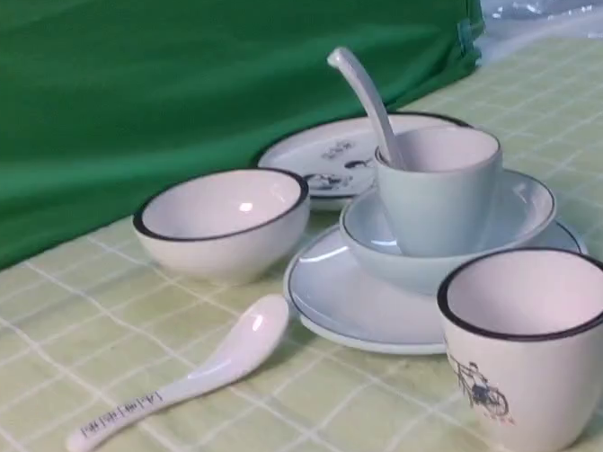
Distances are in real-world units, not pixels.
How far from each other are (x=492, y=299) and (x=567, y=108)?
43.2cm

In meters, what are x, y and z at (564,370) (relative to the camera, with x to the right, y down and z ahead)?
(0.102, 0.056, 0.306)

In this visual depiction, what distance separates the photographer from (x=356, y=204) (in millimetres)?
504

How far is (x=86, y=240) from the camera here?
640mm

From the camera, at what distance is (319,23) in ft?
2.541

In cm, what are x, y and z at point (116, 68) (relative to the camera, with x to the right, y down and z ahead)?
(-14.2, -12.2, 66.3)

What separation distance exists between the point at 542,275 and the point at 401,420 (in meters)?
0.098

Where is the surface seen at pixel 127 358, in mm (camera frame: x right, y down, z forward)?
(-100, 77, 481)

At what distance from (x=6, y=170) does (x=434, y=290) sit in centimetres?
34.5

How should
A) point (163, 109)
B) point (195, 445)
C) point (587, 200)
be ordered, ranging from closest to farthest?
point (195, 445) → point (587, 200) → point (163, 109)

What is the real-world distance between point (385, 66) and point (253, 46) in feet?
0.513

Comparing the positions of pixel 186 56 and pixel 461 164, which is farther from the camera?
pixel 186 56

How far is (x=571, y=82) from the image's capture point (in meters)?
0.802

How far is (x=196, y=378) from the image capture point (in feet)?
1.439

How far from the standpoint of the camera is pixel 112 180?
664 mm

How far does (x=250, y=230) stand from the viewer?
1.608ft

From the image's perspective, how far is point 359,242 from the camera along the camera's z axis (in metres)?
0.455

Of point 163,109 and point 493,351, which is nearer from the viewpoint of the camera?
point 493,351

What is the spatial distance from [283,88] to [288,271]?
298mm

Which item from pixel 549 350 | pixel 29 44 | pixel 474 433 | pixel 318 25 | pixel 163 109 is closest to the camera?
pixel 549 350

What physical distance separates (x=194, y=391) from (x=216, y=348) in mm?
48

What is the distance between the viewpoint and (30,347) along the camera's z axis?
1.681ft

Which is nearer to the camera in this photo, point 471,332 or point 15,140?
point 471,332
